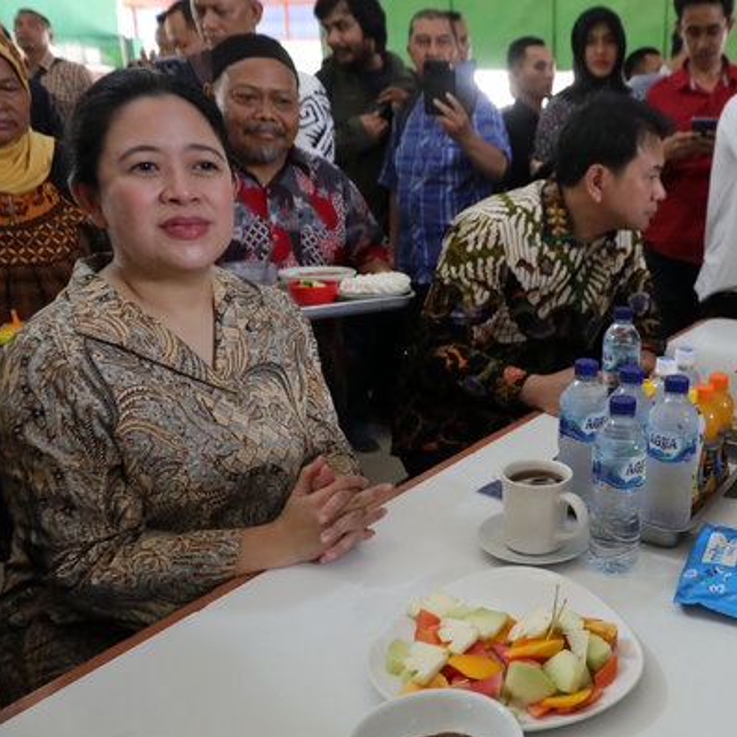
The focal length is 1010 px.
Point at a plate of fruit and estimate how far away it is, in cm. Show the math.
Position in the image: (512, 646)
Edge pixels: (379, 637), (640, 655)
Span in the image = sqrt((640 - 379)^2 + (655 - 637)^2) = 262 px
True span ≈ 24.2 cm
Depth = focal length * true span / span in the image = 1010 * 24.2 / 262 = 93.3 cm
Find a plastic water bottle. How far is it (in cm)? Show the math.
Position in the image: (616, 489)
Edge pixels: (612, 573), (624, 396)
Span in the image = sqrt((624 - 612)^2 + (573 - 396)^2) = 177 px
True span ≈ 19.0 cm
Depth = focal length * true span / span in the image = 1010 * 19.0 / 177 = 108.4 cm
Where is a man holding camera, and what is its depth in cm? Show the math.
Position in the image: (439, 152)
Edge pixels: (420, 297), (450, 21)
Span in the image = sqrt((450 - 420)^2 + (297 - 21)^2) = 278 px
True span ≈ 74.0 cm
Depth = focal length * true span / span in the image = 1010 * 74.0 / 278 = 268.8 cm
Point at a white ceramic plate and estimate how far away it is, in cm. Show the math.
Position in the image: (515, 605)
Edge pixels: (387, 627), (640, 644)
Span in the image = sqrt((640 - 387)^2 + (644 - 627)^2) = 254 px
True span ≈ 26.2 cm
Depth = focal length * true span / span in the image = 1010 * 26.2 / 254 = 104.2 cm
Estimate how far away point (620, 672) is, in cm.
92.7
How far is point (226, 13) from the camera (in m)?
2.505
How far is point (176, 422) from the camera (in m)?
1.150
